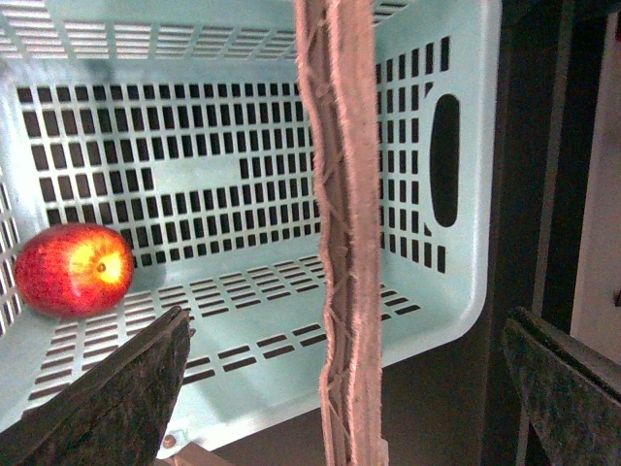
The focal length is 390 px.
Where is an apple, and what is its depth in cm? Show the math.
Location: (73, 268)
Endpoints: (73, 223), (73, 317)
Span in pixels = 317 - 223 = 94 px
Actual span ≈ 7.1 cm
Depth = focal length · actual span / span in pixels = 390 · 7.1 / 94 = 29.5 cm
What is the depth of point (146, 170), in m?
0.349
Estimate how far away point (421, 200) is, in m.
0.342
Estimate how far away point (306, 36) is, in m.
0.098
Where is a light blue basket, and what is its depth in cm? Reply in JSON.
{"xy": [243, 116], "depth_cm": 38.3}
